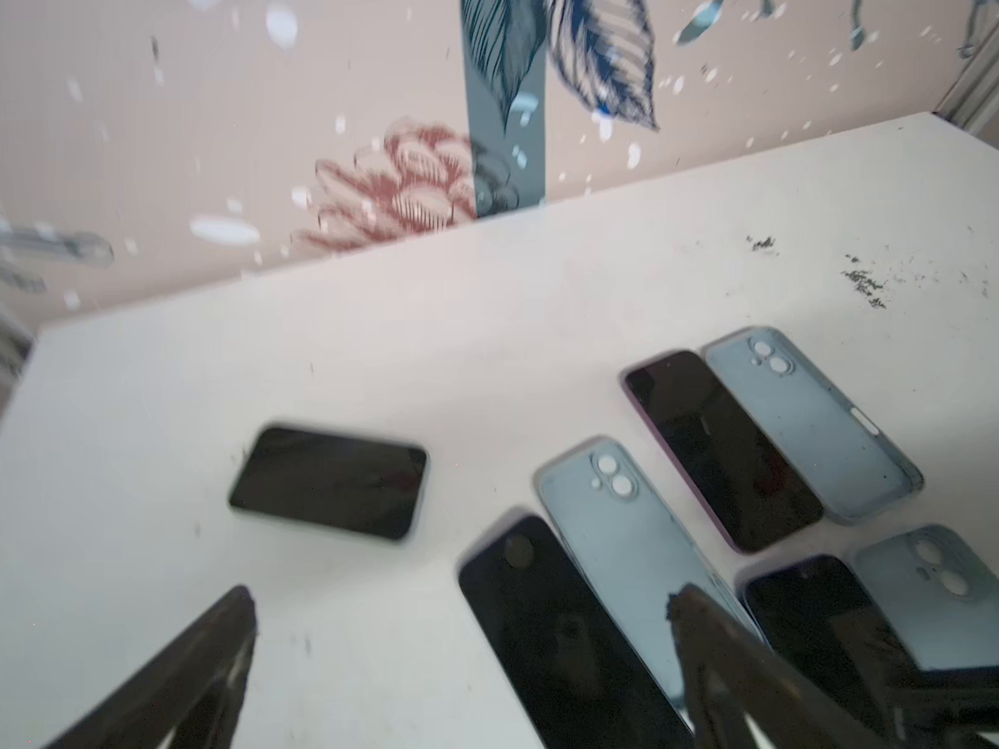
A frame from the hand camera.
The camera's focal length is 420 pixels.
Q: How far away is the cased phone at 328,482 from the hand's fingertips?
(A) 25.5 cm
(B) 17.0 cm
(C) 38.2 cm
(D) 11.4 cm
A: A
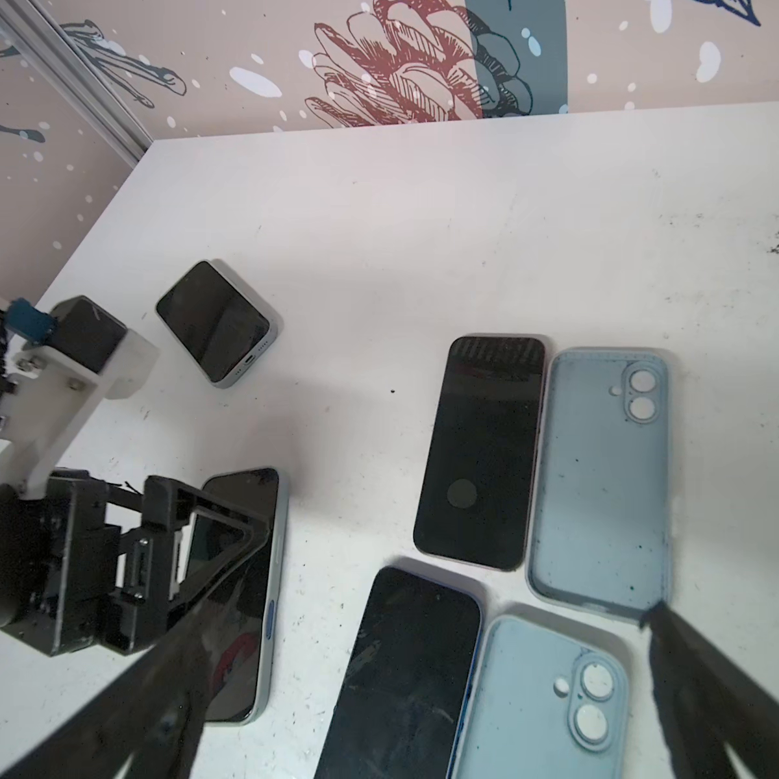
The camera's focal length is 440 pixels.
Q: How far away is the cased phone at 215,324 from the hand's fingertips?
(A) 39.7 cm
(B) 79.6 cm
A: A
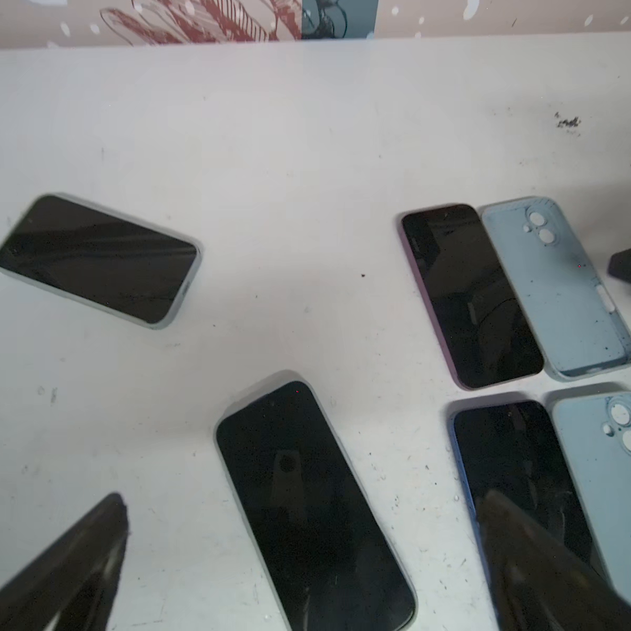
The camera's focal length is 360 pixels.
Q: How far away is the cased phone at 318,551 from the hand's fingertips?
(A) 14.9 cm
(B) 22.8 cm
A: A
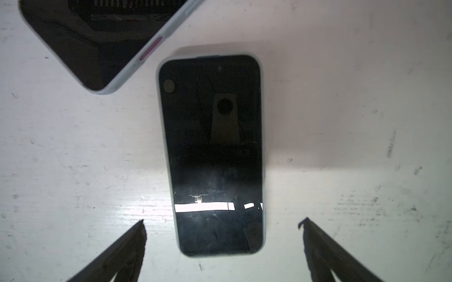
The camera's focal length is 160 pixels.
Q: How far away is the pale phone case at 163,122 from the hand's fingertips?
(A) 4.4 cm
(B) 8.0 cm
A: B
